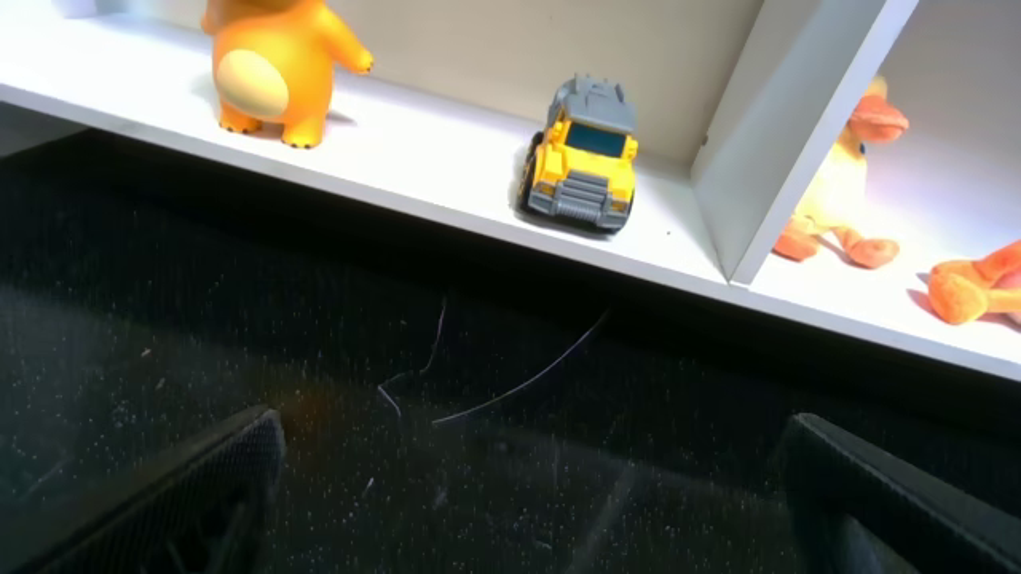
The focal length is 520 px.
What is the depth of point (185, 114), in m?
0.323
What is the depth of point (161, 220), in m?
0.384
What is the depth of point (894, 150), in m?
0.370
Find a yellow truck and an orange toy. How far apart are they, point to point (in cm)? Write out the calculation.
Yellow truck: at (579, 169), depth ≈ 27.8 cm
Orange toy: at (281, 39), depth ≈ 28.5 cm
Gap in the image plane ≈ 18.1 cm
Depth gap = 28.5 − 27.8 = 0.7 cm
Distance = √(gap in the image plane² + depth gap²) = √(18.1² + 0.7²) = 18.1 cm
